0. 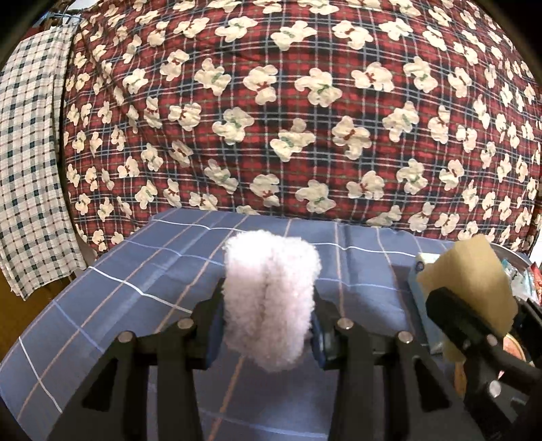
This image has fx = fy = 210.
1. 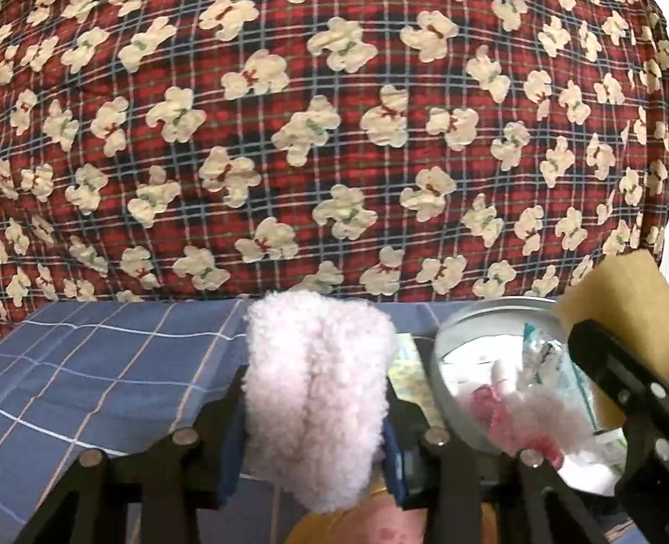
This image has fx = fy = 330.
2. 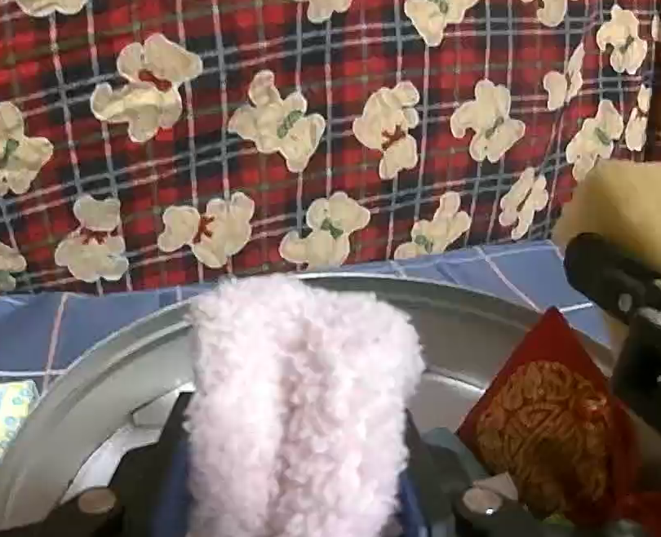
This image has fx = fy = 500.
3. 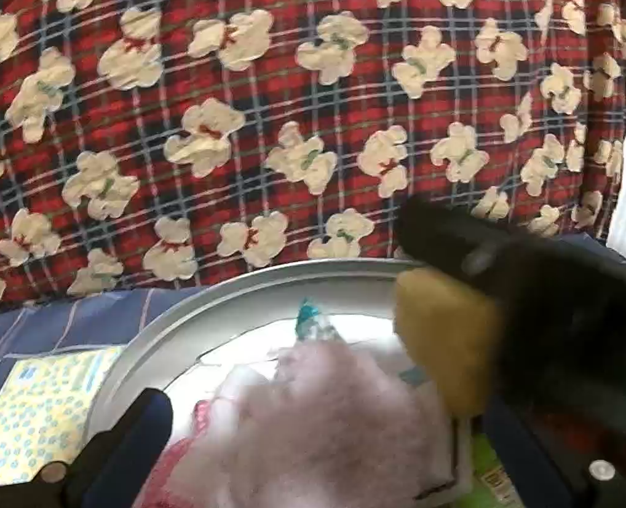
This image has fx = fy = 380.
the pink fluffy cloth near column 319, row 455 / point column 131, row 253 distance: 319 mm.
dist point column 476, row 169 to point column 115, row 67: 406 mm.
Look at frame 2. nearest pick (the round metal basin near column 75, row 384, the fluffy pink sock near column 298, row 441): The fluffy pink sock.
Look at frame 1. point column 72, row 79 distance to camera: 274 mm.
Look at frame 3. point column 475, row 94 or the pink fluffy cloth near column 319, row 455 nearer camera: The pink fluffy cloth near column 319, row 455.
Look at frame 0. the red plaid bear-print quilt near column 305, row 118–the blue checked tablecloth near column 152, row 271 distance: 333 mm.
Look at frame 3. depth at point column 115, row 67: 270 mm.
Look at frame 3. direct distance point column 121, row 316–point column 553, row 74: 597 mm.
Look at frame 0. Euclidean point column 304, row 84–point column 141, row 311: 398 mm.
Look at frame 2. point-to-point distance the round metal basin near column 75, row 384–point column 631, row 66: 561 mm.
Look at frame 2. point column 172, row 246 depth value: 372 mm.
